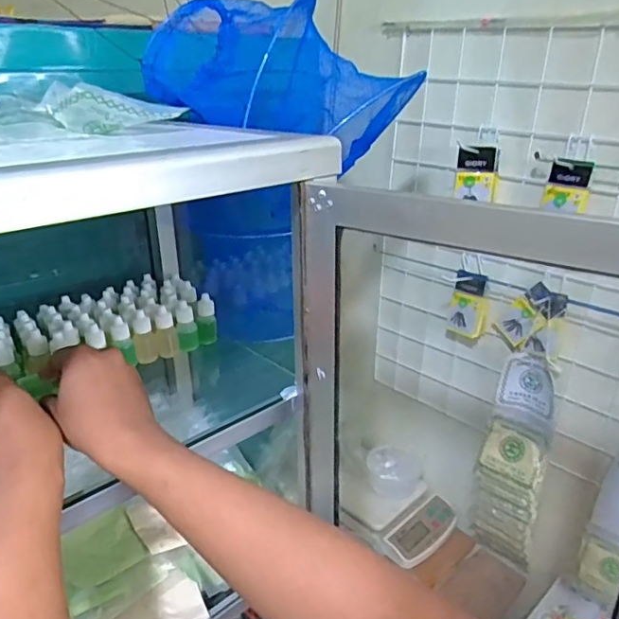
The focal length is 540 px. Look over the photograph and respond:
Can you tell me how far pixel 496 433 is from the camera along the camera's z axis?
0.825 m

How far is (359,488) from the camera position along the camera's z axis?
93.9 cm

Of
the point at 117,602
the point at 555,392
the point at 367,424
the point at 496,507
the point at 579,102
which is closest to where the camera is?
the point at 117,602

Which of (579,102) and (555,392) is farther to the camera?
(555,392)

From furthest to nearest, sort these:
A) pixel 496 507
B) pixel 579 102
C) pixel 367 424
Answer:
pixel 367 424, pixel 496 507, pixel 579 102

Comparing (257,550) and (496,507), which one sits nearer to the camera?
(257,550)

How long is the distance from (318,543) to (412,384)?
24.74 inches

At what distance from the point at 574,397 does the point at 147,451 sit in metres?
0.605

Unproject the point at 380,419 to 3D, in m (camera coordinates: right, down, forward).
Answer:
(0.135, 0.208, 1.027)

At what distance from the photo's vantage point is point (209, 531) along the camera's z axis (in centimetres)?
35.8

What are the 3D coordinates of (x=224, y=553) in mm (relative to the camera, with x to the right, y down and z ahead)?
(-55, 158, 353)

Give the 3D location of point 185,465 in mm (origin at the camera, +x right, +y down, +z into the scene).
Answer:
(-88, 110, 382)

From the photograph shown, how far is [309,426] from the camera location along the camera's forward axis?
1.649ft

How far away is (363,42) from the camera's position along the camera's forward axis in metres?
0.821

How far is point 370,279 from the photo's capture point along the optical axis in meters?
0.938

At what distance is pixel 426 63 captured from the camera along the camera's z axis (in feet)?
2.497

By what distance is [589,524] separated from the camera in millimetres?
763

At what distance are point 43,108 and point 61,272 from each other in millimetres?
261

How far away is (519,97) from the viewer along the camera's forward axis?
2.256 feet

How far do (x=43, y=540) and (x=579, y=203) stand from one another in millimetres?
644

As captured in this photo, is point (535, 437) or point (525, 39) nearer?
point (525, 39)

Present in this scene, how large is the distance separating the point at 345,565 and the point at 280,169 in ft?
0.895

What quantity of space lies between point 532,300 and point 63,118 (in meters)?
0.602
